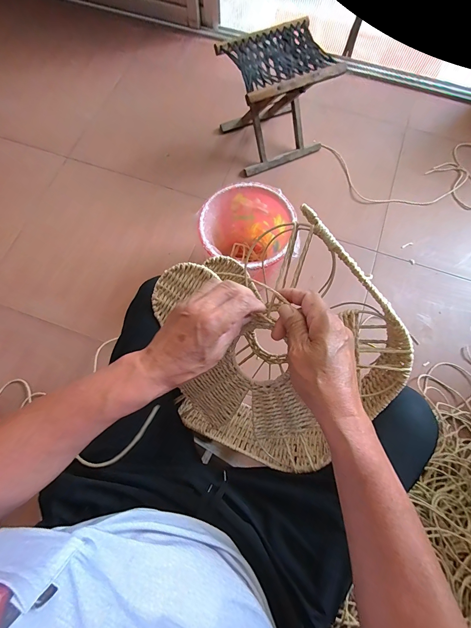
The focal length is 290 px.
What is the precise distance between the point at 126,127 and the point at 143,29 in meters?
0.552

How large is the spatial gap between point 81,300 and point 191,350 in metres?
0.828

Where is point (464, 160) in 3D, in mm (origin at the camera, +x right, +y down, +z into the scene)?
(842, -563, 1075)

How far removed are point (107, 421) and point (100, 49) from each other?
5.388ft

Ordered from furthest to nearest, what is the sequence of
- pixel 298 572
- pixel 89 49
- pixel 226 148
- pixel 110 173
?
pixel 89 49 → pixel 226 148 → pixel 110 173 → pixel 298 572

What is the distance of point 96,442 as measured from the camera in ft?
1.351

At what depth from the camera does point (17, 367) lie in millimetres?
907

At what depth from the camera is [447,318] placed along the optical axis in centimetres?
93.3

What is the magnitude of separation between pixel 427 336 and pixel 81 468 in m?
0.975

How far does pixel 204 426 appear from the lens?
471 millimetres

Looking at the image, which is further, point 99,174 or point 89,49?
point 89,49

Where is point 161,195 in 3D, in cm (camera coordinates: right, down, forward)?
(-25.4, -40.8, 100.6)

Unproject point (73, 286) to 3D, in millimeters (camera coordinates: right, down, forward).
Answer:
(-542, -92, 983)

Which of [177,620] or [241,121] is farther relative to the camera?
[241,121]

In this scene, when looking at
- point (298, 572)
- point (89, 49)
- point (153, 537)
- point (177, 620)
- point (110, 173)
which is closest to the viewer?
point (177, 620)

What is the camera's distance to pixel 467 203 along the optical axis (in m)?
1.029

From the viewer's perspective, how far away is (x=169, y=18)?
4.185 feet

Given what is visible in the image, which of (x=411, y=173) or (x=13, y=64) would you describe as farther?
(x=13, y=64)

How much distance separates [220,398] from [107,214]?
84.0cm

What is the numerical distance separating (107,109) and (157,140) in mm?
207

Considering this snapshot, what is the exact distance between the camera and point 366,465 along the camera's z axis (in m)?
0.261

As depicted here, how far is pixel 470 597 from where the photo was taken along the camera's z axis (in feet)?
1.983

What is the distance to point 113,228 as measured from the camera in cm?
100.9
